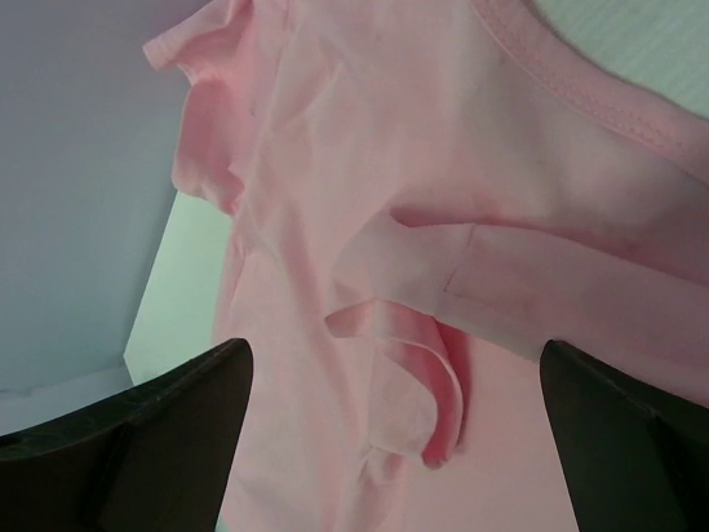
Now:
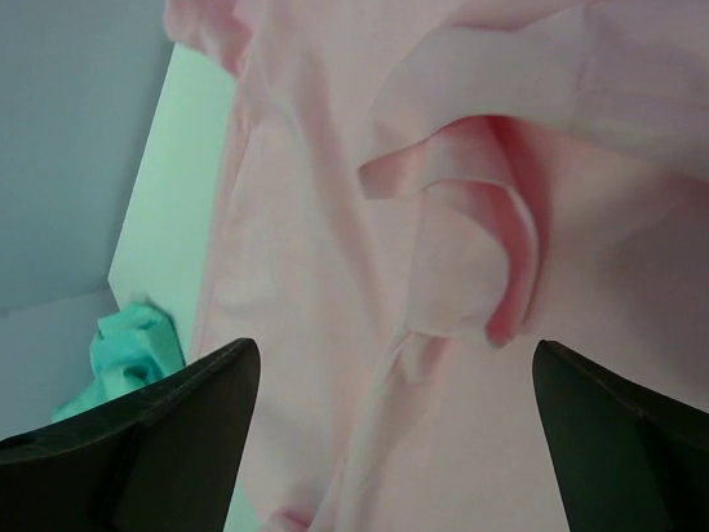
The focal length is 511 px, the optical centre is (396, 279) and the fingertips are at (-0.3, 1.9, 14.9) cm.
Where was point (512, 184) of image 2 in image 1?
[434, 343]
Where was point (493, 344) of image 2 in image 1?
[430, 466]
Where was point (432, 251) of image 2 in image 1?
[383, 386]
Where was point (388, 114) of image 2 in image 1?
[345, 275]
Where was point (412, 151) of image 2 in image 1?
[367, 304]
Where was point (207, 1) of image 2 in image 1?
[206, 161]
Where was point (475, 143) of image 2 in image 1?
[405, 311]
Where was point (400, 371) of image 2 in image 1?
[368, 476]
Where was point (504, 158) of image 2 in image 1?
[429, 320]
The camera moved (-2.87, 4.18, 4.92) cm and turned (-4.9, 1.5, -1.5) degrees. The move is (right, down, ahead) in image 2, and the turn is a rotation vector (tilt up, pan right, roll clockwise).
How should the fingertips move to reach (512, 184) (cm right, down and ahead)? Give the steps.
In image 1: (434, 343)
Lens distortion: small
Without the rotation = (434, 343) rotated by (4.9, -1.5, 1.5) degrees = (419, 300)
Parallax in y = 300 - 184 = 116 px
Pixels from centre = 300 - 279 = 21 px
Depth = (focal length × move down - pixels from centre × move ahead) / parallax = (511 × 4.18 - 21 × 4.92) / 116 = (2135.98 - 103.32) / 116 = 2032.66 / 116 = 17.5 cm
Right of the camera = (x - centre x) × depth / focal length = (512 - 396) × 17.5 / 511 = 4.0 cm
Down from the camera = (y - centre y) × depth / focal length = (184 - 279) × 17.5 / 511 = -3.3 cm
Offset = (right, down, depth) - fingertips = (4.0, -3.3, 17.5) - (-0.3, 1.9, 14.9) = (4.3, -5.2, 2.6) cm
Between the fingers? no
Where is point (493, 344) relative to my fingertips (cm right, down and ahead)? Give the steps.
In image 1: (430, 466)
Lens distortion: small
Without the rotation = (430, 466) rotated by (4.9, -1.5, 1.5) degrees = (412, 418)
Parallax in x = 412 - 493 = -81 px
Pixels from centre = 412 - 396 = 16 px
Depth = (focal length × move right - pixels from centre × move ahead) / parallax = (511 × (-2.87) - 16 × 4.92) / (-81) = (-1466.57 - 78.72) / (-81) = -1545.29 / (-81) = 19.1 cm
Right of the camera = (x - centre x) × depth / focal length = (493 - 396) × 19.1 / 511 = 3.6 cm
Down from the camera = (y - centre y) × depth / focal length = (344 - 279) × 19.1 / 511 = 2.4 cm
Offset = (right, down, depth) - fingertips = (3.6, 2.4, 19.1) - (-0.3, 1.9, 14.9) = (3.9, 0.5, 4.2) cm
Between the fingers? no
